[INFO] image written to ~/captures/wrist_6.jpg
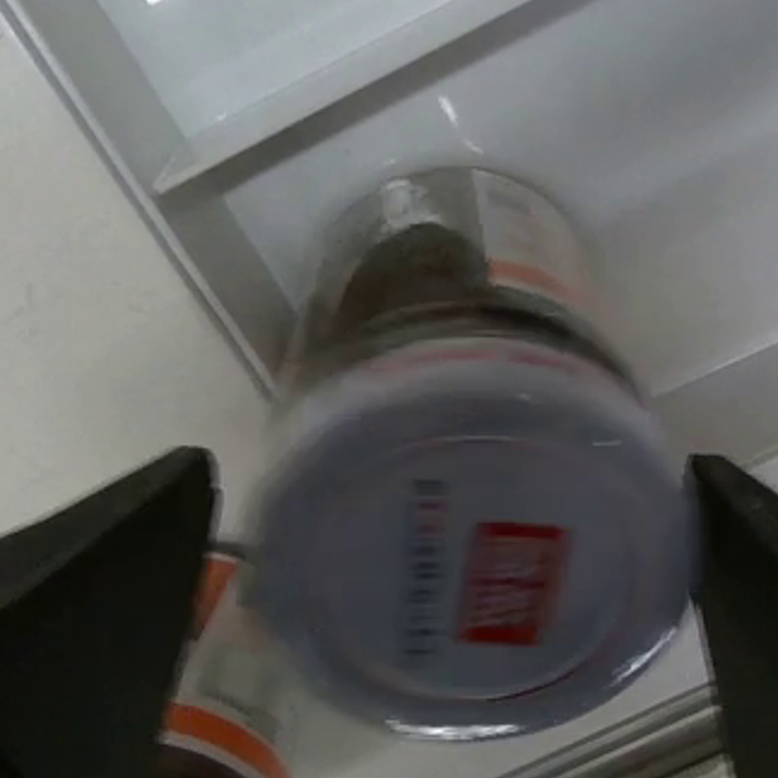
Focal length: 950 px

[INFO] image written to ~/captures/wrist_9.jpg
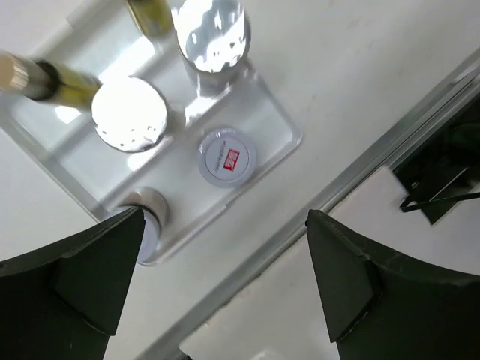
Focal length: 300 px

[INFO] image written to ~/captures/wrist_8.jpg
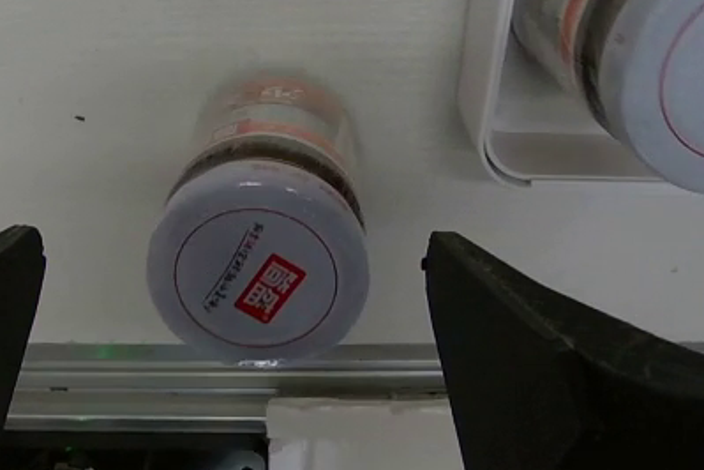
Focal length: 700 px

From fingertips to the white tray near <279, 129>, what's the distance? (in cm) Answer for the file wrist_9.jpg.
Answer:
The distance from the fingertips to the white tray near <279, 129> is 26.7 cm.
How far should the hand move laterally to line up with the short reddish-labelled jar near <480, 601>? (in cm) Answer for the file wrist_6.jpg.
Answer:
The TCP must translate sideways to align with the short reddish-labelled jar near <480, 601>, by 0.6 cm to the right.
